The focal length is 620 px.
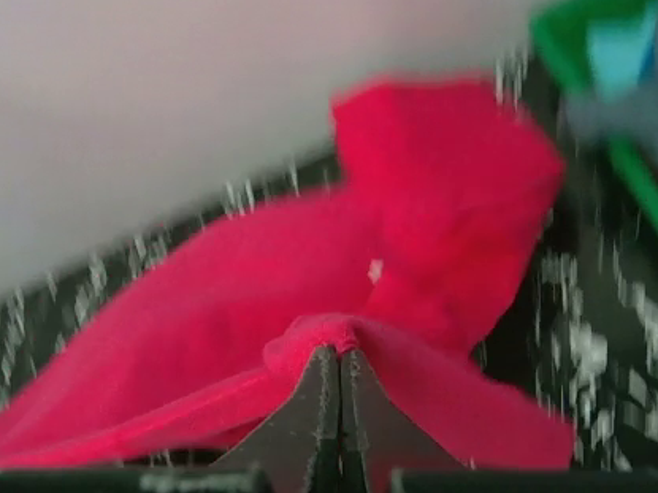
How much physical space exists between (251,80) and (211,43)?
0.059 metres

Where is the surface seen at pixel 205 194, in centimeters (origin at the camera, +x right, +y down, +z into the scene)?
(-15.9, -6.7, 81.3)

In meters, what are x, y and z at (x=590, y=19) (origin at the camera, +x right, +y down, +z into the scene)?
(0.261, -0.226, 0.622)

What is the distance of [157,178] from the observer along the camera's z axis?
77.8 cm

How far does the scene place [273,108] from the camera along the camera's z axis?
2.343ft

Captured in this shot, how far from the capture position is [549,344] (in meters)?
0.515

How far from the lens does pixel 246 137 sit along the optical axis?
74.2 centimetres

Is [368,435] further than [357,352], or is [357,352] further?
[357,352]

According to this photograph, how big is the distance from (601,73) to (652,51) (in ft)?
0.169

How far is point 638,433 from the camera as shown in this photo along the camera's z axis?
0.448 meters

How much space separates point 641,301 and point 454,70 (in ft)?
1.100

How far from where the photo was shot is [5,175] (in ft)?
2.437

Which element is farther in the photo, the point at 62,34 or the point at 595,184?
the point at 62,34

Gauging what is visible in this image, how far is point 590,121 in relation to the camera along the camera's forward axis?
490 mm

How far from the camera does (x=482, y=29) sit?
25.95 inches

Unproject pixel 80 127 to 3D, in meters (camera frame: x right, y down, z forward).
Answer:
(-0.275, -0.131, 0.702)

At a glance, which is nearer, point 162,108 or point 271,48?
point 271,48

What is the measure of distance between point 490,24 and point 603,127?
0.736 ft

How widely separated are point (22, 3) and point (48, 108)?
12.1 centimetres

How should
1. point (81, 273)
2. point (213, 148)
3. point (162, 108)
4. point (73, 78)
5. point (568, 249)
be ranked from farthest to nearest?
point (81, 273), point (213, 148), point (162, 108), point (73, 78), point (568, 249)

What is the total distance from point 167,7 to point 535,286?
428mm

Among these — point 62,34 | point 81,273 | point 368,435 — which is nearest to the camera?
point 368,435

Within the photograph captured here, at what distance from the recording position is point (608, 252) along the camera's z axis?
1.739ft
